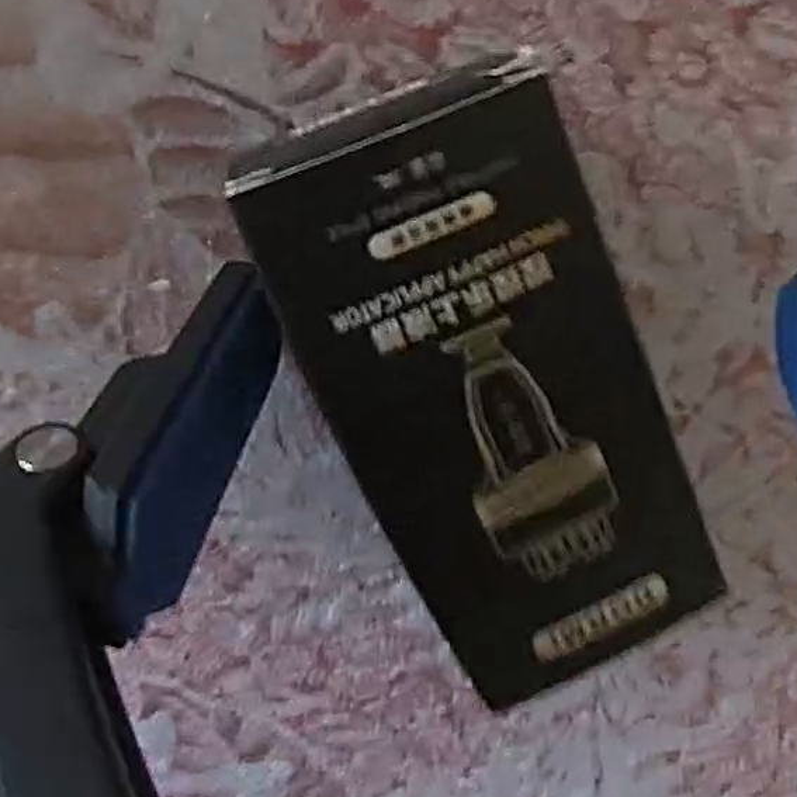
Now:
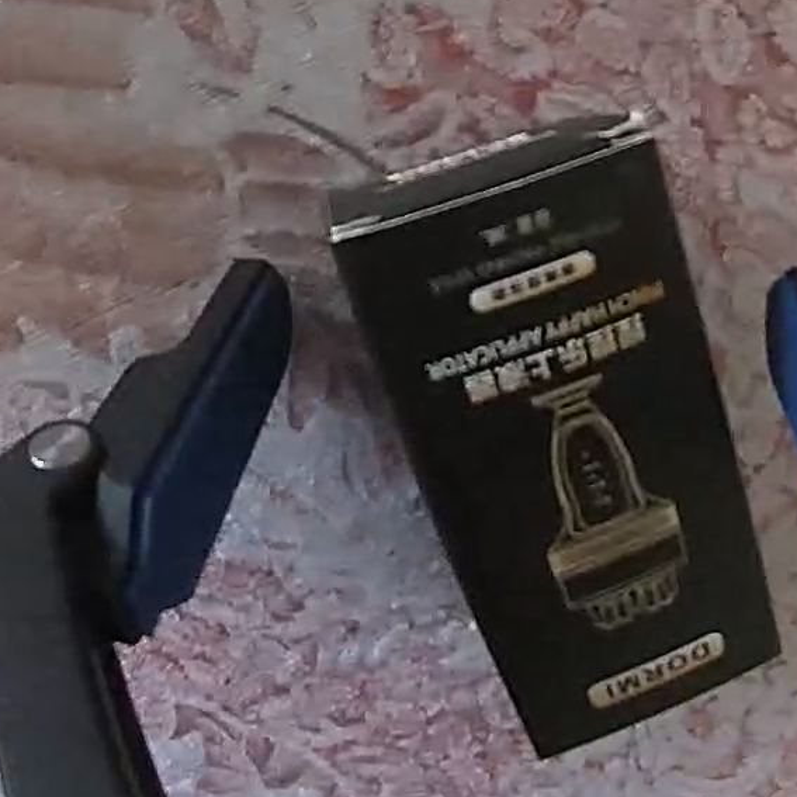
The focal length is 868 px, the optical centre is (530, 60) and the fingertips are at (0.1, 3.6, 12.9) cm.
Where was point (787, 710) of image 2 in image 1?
[754, 652]
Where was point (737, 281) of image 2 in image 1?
[659, 217]
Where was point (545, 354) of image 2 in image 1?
[450, 299]
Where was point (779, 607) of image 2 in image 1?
[726, 547]
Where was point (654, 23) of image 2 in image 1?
out of view
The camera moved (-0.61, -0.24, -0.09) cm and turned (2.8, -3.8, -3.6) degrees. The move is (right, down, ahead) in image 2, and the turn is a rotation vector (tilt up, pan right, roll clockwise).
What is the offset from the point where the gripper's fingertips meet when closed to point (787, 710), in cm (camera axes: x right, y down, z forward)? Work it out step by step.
Match in image 1: (754, 652)
Lens distortion: too large to triangulate
Estimated depth ≈ 14.2 cm
Right of the camera ≈ 5.5 cm
Down from the camera ≈ 14.0 cm
Offset = (right, down, depth) - fingertips = (5.5, 14.0, 14.2) - (0.1, 3.6, 12.9) = (5.4, 10.4, 1.3) cm
Between the fingers? no
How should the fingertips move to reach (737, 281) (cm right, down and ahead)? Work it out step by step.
Match in image 1: (659, 217)
Lens distortion: too large to triangulate
Estimated depth ≈ 14.1 cm
Right of the camera ≈ 3.5 cm
Down from the camera ≈ 3.8 cm
Offset = (right, down, depth) - fingertips = (3.5, 3.8, 14.1) - (0.1, 3.6, 12.9) = (3.4, 0.2, 1.2) cm
Between the fingers? maybe
